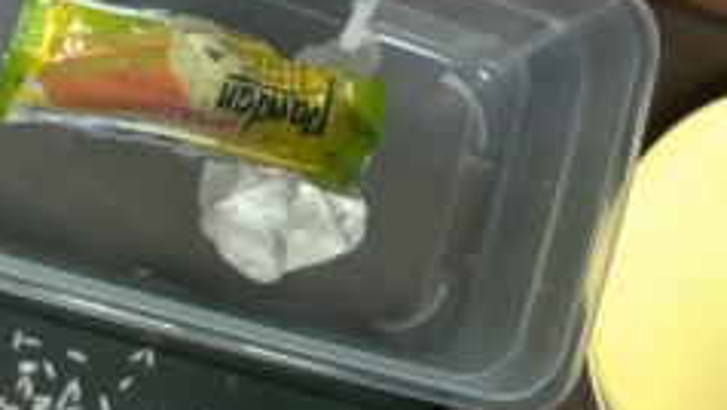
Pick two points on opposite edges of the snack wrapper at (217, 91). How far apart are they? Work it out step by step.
Actual size ≈ 13.5 cm
Endpoints: (9, 48), (380, 125)
Size in pixels = √((380 - 9)² + (125 - 48)²) = 379 px
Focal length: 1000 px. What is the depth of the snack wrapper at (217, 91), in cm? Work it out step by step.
Depth = focal length × actual size / size in pixels = 1000 × 13.5 / 379 = 35.6 cm
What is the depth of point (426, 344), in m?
0.378
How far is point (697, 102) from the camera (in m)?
0.410
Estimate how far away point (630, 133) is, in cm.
29.8
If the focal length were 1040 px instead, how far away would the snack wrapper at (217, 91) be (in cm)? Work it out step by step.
Depth = focal length × actual size / size in pixels = 1040 × 13.5 / 379 = 37.0 cm
